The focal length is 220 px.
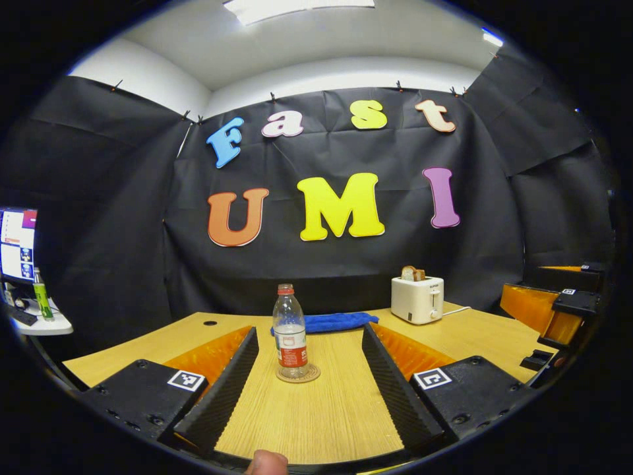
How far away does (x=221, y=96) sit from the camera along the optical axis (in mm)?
1243

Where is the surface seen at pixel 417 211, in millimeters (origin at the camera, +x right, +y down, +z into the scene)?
(413, -122, 785)

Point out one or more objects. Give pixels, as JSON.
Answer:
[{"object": "wooden table", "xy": [322, 422]}, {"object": "water bottle", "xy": [291, 340]}]

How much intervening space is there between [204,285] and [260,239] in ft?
1.125

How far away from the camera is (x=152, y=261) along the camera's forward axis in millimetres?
735

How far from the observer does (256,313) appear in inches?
29.98

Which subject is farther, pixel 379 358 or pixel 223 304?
pixel 223 304

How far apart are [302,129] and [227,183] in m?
0.476

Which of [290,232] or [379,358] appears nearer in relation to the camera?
[379,358]

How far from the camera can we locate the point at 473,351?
0.286 meters

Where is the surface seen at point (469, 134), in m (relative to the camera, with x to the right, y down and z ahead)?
(0.787, -0.604, 0.742)

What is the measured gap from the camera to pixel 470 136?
2.430 ft

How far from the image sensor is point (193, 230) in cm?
83.6

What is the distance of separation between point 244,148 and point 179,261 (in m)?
0.708

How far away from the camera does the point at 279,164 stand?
2.925ft

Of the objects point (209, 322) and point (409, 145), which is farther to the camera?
point (409, 145)

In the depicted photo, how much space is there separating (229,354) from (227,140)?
1220 mm

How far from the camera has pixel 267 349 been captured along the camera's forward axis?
17.64 inches
